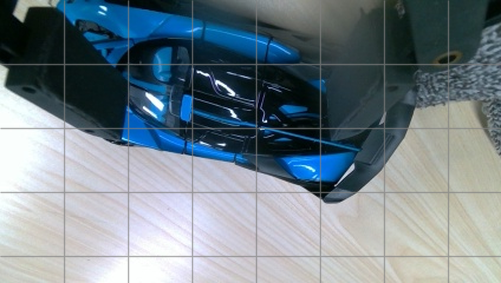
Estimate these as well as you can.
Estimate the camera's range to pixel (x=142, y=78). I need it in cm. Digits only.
9
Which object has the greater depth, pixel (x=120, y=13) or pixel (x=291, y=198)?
pixel (x=291, y=198)
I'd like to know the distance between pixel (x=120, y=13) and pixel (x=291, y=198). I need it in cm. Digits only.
14
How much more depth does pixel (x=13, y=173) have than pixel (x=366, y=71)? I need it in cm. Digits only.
10
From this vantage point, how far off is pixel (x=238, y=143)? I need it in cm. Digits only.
11
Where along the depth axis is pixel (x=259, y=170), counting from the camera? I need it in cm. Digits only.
12
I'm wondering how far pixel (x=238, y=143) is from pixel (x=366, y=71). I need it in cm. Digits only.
6
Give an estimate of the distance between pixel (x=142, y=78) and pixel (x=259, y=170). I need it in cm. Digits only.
6
